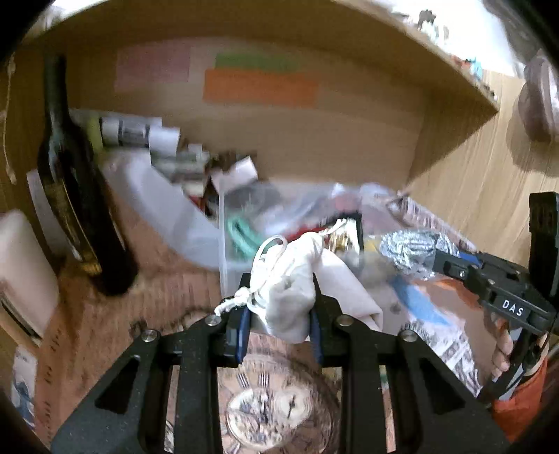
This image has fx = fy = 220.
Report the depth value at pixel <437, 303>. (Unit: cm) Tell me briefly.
Its depth is about 24.7 centimetres.
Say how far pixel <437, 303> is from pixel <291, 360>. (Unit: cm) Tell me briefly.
It's about 24.0 centimetres.
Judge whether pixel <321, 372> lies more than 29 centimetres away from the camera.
No.
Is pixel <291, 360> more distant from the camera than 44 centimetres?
No.
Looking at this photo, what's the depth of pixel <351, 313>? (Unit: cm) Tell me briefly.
I'd say 11.6 centimetres.
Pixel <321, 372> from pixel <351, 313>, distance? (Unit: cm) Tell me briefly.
The distance is about 10.7 centimetres.
